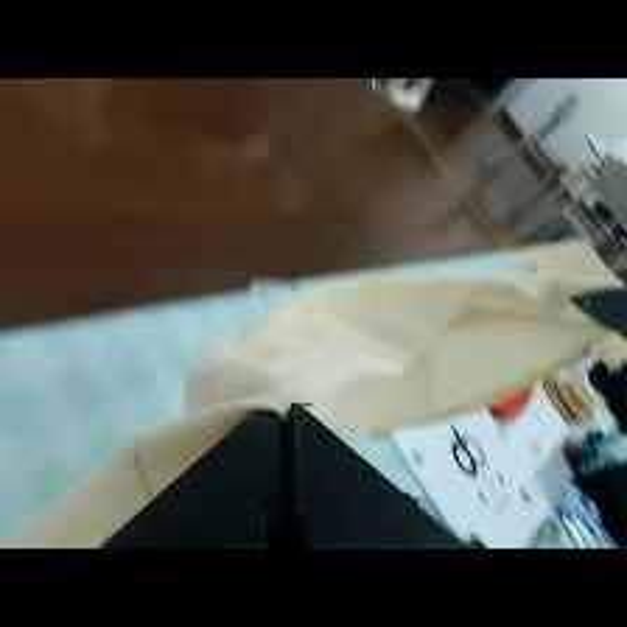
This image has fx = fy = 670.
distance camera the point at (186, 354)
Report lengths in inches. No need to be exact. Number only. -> 33
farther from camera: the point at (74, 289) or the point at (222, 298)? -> point at (222, 298)
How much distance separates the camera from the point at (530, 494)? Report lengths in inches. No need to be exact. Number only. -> 47
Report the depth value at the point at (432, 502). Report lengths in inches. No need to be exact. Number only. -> 39
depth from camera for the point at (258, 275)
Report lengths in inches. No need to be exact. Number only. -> 43
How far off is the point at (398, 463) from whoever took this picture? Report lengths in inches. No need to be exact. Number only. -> 39
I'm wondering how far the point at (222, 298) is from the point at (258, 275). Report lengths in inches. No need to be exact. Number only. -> 6
